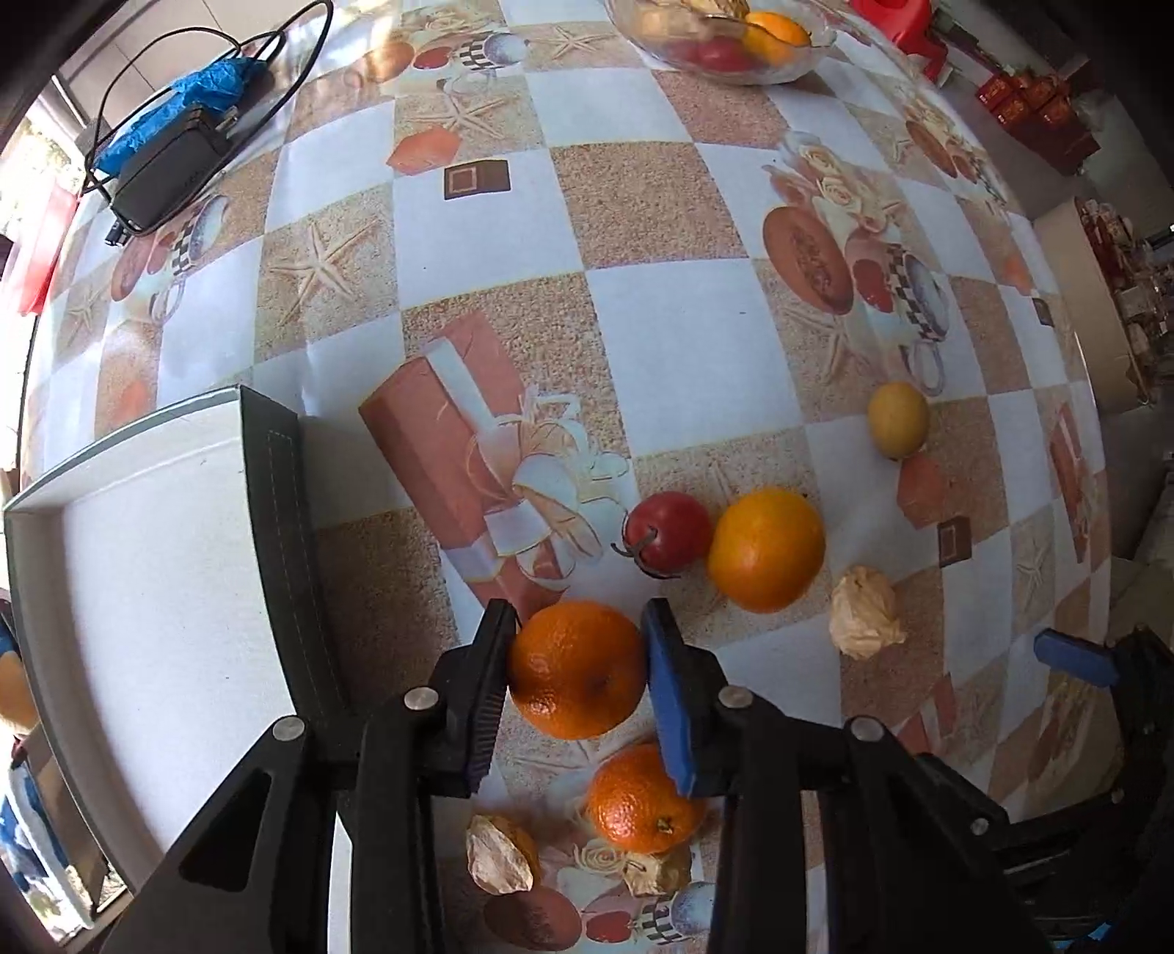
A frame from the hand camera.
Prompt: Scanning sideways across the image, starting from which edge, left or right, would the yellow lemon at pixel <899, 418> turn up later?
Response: left

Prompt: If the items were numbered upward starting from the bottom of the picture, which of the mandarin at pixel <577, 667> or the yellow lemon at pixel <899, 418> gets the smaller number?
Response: the mandarin

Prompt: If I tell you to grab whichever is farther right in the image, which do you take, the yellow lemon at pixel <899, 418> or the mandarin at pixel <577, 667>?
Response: the yellow lemon

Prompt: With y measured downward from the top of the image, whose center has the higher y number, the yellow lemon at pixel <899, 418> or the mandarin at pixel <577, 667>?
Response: the mandarin

